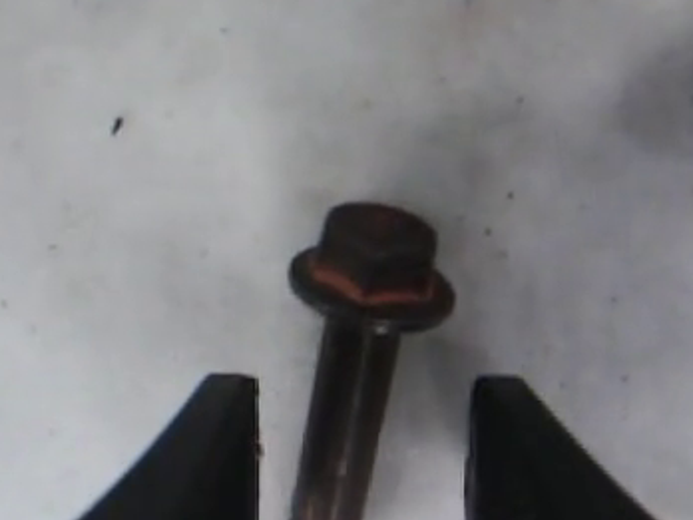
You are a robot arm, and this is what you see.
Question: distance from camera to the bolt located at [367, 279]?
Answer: The distance between the lens and the bolt located at [367, 279] is 4.6 inches.

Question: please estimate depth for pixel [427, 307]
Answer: The range from the camera to pixel [427, 307] is 4.7 inches.

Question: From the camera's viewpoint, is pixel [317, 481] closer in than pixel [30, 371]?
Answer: yes

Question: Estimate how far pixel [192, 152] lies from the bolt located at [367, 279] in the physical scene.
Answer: Going straight from the bolt located at [367, 279] to pixel [192, 152] covers 1.3 inches.

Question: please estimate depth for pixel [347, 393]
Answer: Pixel [347, 393] has a depth from the camera of 4.9 inches.

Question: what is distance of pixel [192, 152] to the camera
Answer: The z-distance from the camera to pixel [192, 152] is 5.2 inches.

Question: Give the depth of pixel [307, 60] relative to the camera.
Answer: The picture puts pixel [307, 60] at a depth of 4.9 inches.

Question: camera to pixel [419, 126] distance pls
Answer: The picture puts pixel [419, 126] at a depth of 4.8 inches.

